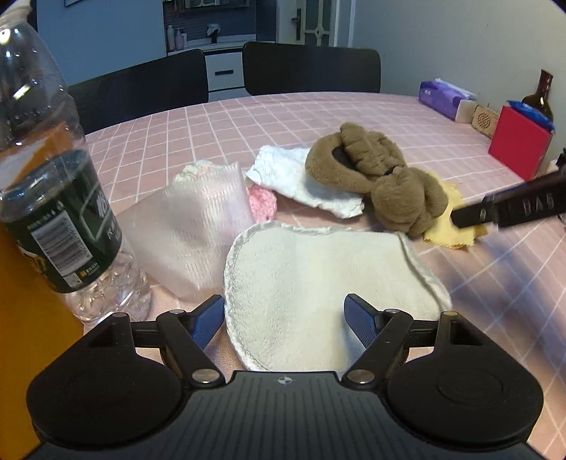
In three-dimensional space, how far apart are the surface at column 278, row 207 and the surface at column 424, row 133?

It comes to 14.5 in.

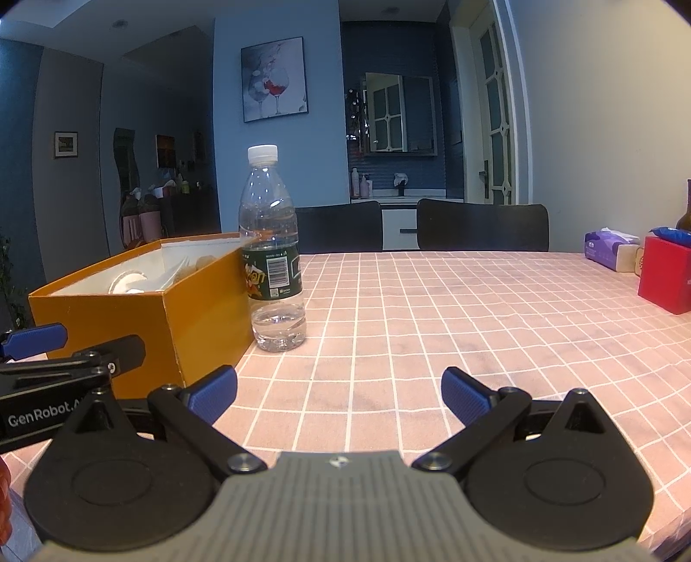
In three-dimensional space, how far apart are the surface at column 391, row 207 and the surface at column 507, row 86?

It comes to 43.1 in.

